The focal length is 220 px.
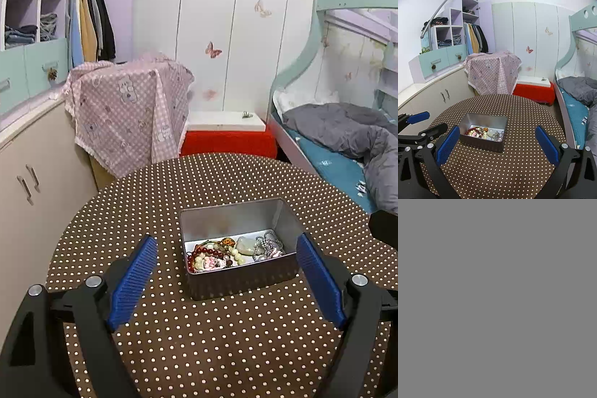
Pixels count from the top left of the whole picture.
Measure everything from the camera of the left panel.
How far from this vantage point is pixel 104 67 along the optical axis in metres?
0.987

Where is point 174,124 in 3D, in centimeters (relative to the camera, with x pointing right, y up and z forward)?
(-14.7, 42.3, 123.1)

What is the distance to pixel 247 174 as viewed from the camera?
446 mm

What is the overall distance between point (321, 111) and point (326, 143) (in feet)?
1.187

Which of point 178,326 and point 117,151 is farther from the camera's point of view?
point 117,151

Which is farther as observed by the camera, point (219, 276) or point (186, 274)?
point (186, 274)

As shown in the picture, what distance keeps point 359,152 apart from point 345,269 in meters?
1.263

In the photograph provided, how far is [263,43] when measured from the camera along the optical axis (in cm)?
130.2

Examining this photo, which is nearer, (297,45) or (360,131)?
(360,131)

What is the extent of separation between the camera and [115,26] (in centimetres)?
112.0

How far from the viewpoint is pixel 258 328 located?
0.718 ft

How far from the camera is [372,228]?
0.098m

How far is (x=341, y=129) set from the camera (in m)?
1.095

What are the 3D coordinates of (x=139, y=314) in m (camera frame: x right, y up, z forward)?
(-0.073, -0.138, 0.233)

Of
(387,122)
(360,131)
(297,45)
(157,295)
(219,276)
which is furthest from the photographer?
(297,45)

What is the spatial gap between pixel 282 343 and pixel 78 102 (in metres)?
1.130

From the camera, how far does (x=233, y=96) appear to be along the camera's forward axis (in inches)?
62.61

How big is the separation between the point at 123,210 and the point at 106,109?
78.0 centimetres

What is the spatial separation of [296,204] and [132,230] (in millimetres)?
286

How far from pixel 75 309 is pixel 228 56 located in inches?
67.82

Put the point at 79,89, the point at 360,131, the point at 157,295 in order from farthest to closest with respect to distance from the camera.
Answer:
1. the point at 360,131
2. the point at 79,89
3. the point at 157,295

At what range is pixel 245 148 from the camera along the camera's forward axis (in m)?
1.504

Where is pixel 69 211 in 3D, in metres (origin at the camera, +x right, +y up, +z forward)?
(-0.628, -0.071, 0.947)
